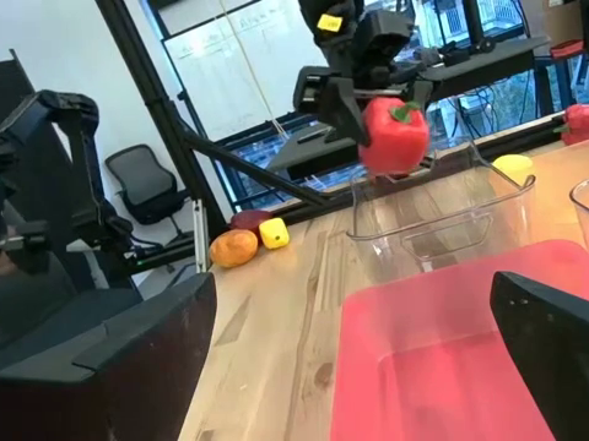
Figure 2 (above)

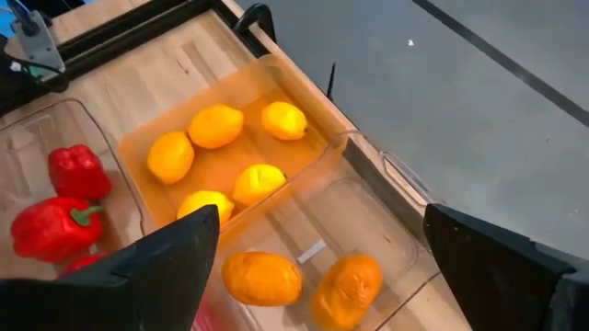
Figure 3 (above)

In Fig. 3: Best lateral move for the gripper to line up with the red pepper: left.
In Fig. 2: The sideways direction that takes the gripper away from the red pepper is left.
